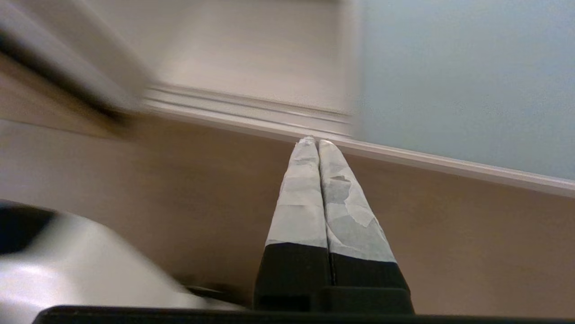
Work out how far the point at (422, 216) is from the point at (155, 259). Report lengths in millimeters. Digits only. 884
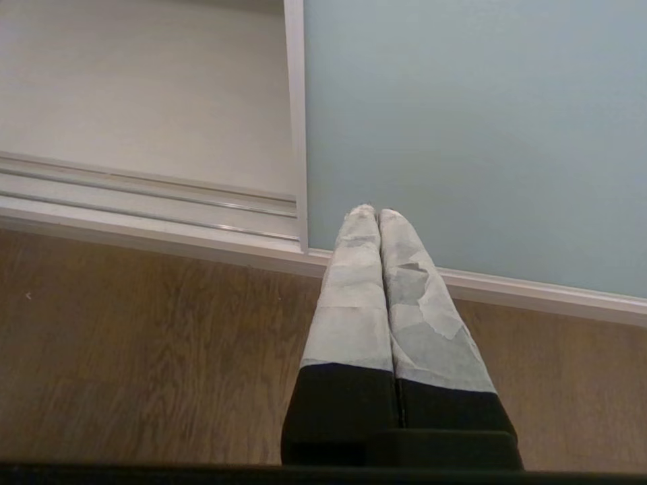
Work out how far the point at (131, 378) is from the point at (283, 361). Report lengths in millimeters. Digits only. 244
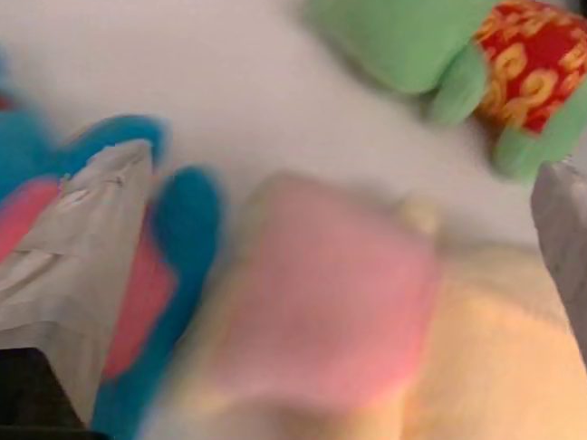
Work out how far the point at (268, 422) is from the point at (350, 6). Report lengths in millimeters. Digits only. 282
